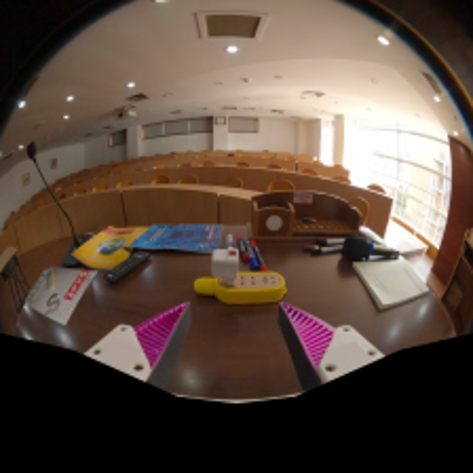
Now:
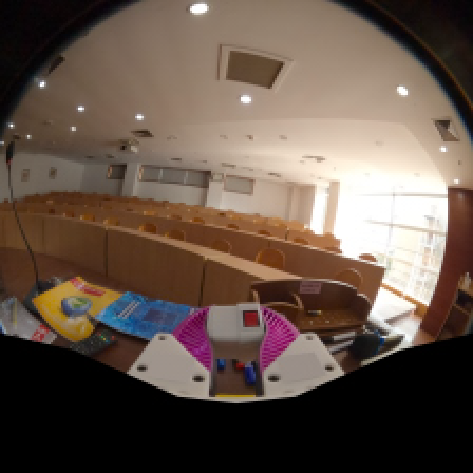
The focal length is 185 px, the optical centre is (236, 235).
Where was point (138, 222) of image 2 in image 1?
[150, 177]
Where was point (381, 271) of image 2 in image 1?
[389, 202]
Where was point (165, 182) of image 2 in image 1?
[169, 135]
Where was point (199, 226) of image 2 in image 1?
[209, 169]
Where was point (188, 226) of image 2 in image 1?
[199, 170]
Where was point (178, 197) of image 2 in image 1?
[184, 146]
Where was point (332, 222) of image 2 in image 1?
[341, 155]
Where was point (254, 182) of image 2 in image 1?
[258, 120]
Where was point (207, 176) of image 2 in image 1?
[210, 121]
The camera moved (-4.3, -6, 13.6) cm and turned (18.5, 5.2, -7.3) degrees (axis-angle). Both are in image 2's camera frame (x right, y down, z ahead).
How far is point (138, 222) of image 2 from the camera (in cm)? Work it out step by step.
Same point in image 1: (150, 177)
Lens distortion: too large to triangulate
Estimated depth ≈ 343.6 cm
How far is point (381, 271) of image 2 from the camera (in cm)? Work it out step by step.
Same point in image 1: (389, 202)
Lens distortion: too large to triangulate
Estimated depth ≈ 178.0 cm
